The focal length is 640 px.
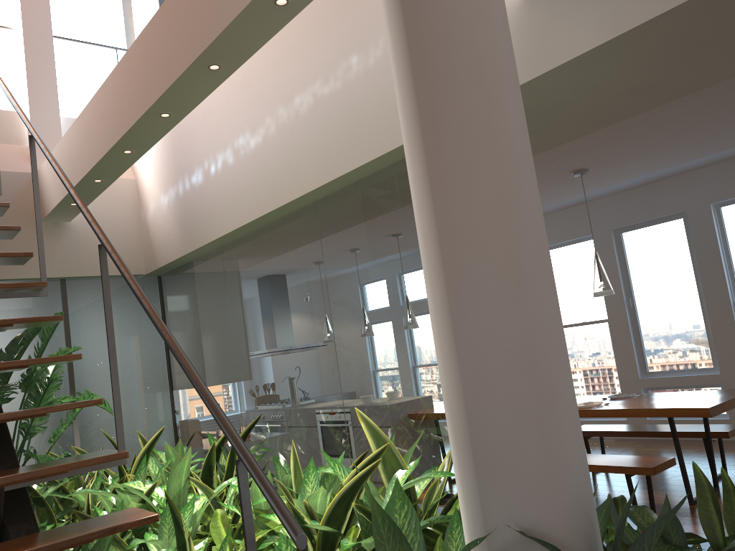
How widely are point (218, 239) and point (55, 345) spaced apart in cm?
167

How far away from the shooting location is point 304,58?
3418 millimetres

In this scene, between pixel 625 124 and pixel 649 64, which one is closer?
pixel 649 64

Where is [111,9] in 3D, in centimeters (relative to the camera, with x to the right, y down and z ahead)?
(-282, -293, 702)

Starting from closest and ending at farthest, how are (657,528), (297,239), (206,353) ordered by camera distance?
(657,528) → (297,239) → (206,353)

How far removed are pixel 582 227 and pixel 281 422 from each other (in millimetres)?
4835

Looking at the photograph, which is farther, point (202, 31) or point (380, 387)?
point (380, 387)

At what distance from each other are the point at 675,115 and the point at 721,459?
9.52 feet

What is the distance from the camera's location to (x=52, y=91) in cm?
514

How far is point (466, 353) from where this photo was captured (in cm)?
152

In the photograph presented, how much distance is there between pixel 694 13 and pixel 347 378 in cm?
233

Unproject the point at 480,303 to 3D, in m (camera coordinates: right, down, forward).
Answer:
(0.27, 0.07, 1.50)

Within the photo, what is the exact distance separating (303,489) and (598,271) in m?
3.16

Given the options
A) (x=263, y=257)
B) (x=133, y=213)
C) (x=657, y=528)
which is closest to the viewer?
(x=657, y=528)

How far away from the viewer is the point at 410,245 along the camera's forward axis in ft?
10.0

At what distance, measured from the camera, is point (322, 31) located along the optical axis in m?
3.28

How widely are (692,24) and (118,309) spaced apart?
4.53 meters

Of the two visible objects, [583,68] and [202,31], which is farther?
[202,31]

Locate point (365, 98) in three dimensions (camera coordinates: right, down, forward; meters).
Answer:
(-0.01, -0.84, 3.04)

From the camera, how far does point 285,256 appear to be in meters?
3.91

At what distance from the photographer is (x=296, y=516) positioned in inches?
85.2

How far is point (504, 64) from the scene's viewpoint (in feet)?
5.26

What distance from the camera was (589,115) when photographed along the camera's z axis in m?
2.82
